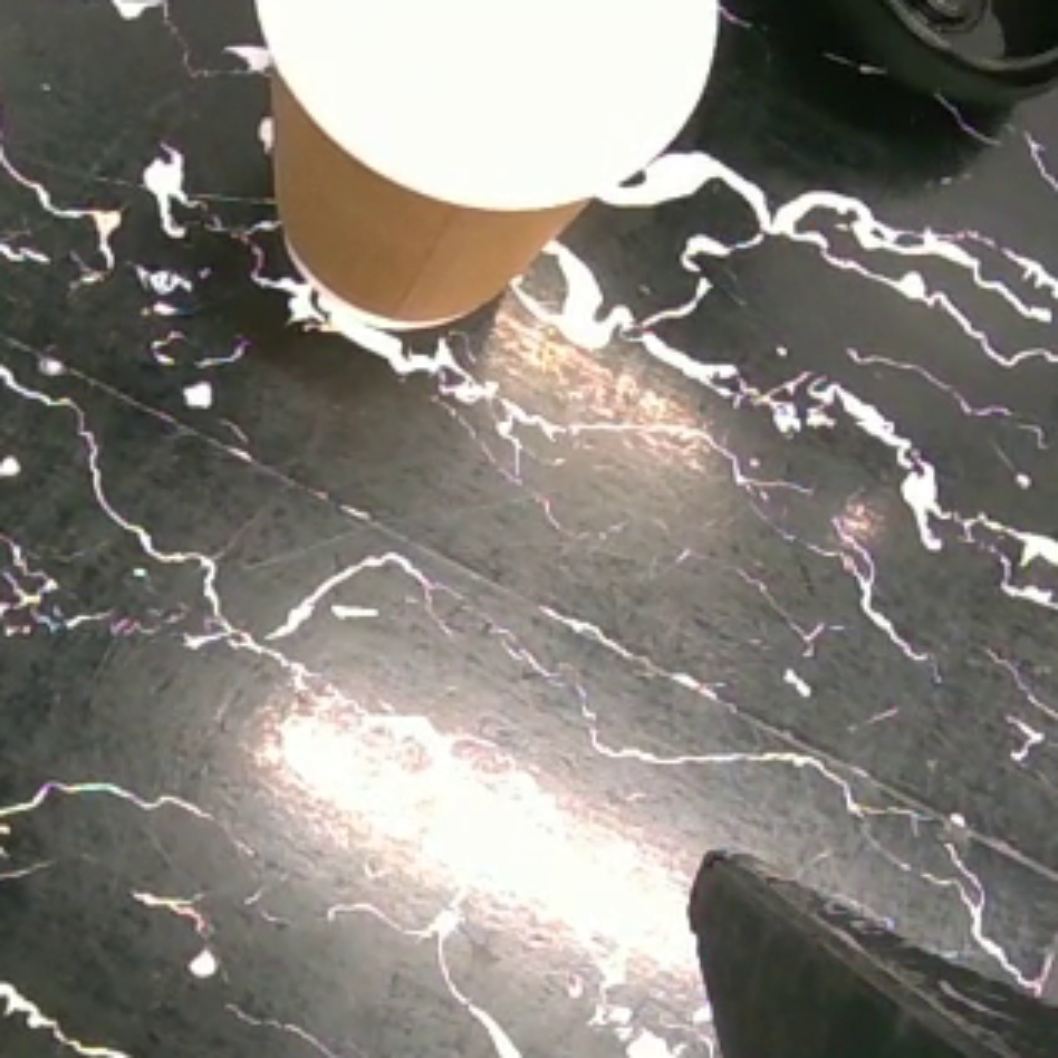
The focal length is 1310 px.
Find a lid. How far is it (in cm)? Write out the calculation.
Location: (503, 51)
Opposite edges: (272, 55), (711, 55)
Size in pixels = 711 - 272 = 439 px
Actual size ~ 8.3 cm
Distance from the camera = focal length * actual size / size in pixels = 1310 * 8.3 / 439 = 24.8 cm
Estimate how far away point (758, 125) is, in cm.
34.7
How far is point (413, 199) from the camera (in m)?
0.239
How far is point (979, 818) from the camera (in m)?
0.334
